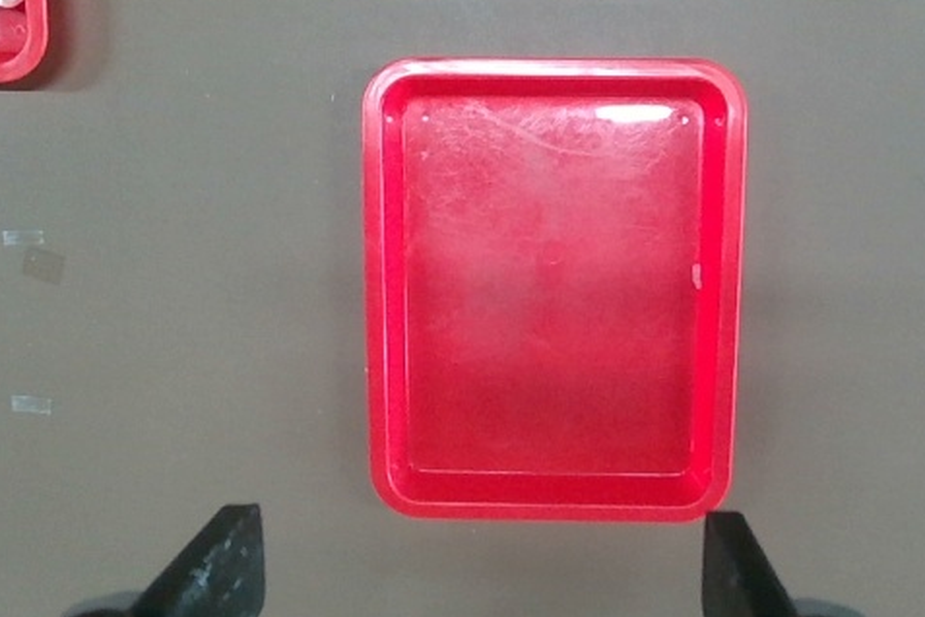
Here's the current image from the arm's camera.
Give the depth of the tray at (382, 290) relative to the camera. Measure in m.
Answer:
Roughly 0.538 m from the viewpoint.
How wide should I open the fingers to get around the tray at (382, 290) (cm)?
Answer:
Looks like 26.7 cm.
